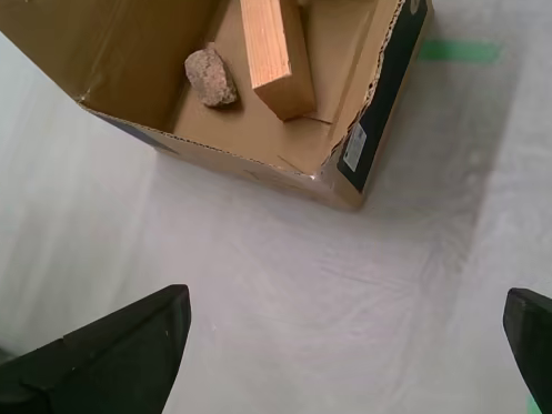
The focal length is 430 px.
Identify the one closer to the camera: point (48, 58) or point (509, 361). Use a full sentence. Out of point (48, 58) and point (509, 361), closest to the camera is point (509, 361).
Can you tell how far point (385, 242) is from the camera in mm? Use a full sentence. The distance from the camera to point (385, 242) is 349 mm.
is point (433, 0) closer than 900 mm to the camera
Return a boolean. True
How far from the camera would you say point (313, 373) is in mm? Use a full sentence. The distance between the lens and point (313, 373) is 346 mm.
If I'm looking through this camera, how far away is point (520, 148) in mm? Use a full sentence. The distance from the camera to point (520, 148) comes out to 325 mm.
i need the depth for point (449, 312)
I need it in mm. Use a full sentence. Relative to the camera, point (449, 312) sits at a depth of 315 mm.
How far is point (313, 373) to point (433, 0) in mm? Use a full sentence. From point (313, 373) to point (433, 0) it is 346 mm.
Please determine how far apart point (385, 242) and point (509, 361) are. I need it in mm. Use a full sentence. Measured point to point, point (385, 242) and point (509, 361) are 126 mm apart.
